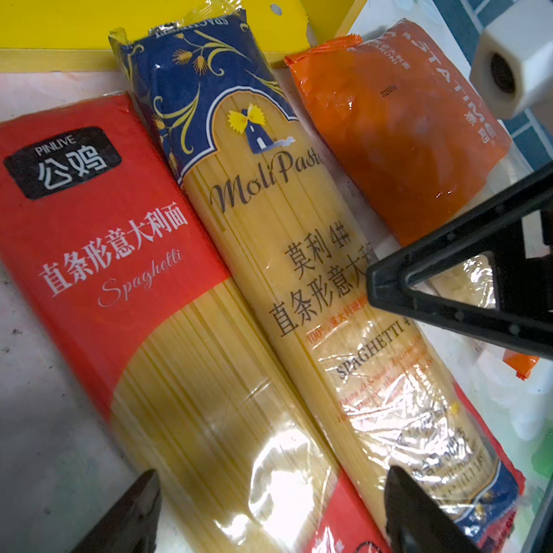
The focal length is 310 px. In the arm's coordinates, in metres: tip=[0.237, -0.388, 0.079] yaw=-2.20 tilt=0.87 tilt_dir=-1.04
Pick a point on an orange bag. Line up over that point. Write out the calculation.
Orange bag: pixel (409, 129)
Where the gripper would land: (228, 463)
Gap right in the image ~ 0.117 m
Gap up in the image ~ 0.191 m
Image right, in the arm's axes = (cos(yaw), sin(yaw)) = (cos(-2.20), sin(-2.20)) = (-0.589, -0.808)
Image up, in the arm's axes = (-sin(yaw), cos(yaw)) = (0.808, -0.589)
Move = gap right * image right + gap up * image up = 0.117 * (-0.589, -0.808) + 0.191 * (0.808, -0.589) = (0.085, -0.207) m
Goal = tip + move = (0.237, -0.388) + (0.085, -0.207) = (0.322, -0.595) m
Distance to move = sqrt(0.085**2 + (-0.207)**2) = 0.224 m
Already lined up (within 0.02 m)? 0.224 >= 0.02, so no
